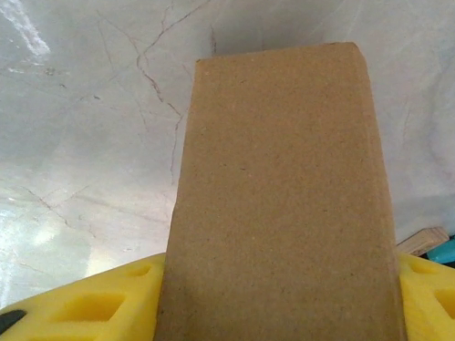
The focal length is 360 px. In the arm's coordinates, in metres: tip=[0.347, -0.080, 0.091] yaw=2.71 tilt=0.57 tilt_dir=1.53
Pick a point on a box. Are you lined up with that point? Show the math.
Box: pixel (282, 257)
Spot straight below the gripper: (227, 68)
Gap right in the image: about 0.001 m
Gap up in the image: about 0.020 m (as if seen from straight overhead; perspective puts the point's pixel below the landing spot)
Image right, in the arm's axes = (cos(yaw), sin(yaw)) = (cos(2.71), sin(2.71)) = (-0.908, 0.418)
Image up, in the arm's axes = (-sin(yaw), cos(yaw)) = (-0.418, -0.908)
Move = gap right * image right + gap up * image up = 0.001 * (-0.908, 0.418) + 0.020 * (-0.418, -0.908) = (-0.009, -0.018) m
Goal = tip + move = (0.347, -0.080) + (-0.009, -0.018) = (0.338, -0.098) m
Length of the move = sqrt((-0.009)^2 + (-0.018)^2) = 0.02012 m
Lined up (within 0.02 m)? 0.02012 >= 0.02, so no
